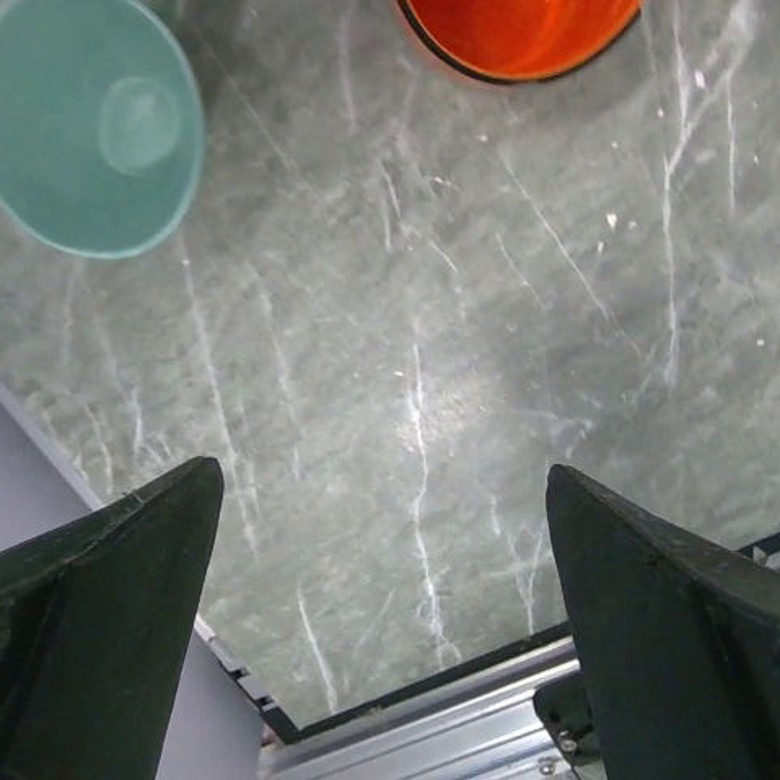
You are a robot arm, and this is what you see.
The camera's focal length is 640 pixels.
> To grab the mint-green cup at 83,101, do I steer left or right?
left
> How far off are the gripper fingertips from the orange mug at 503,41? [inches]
8.3
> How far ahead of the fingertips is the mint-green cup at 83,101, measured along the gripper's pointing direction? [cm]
19.0
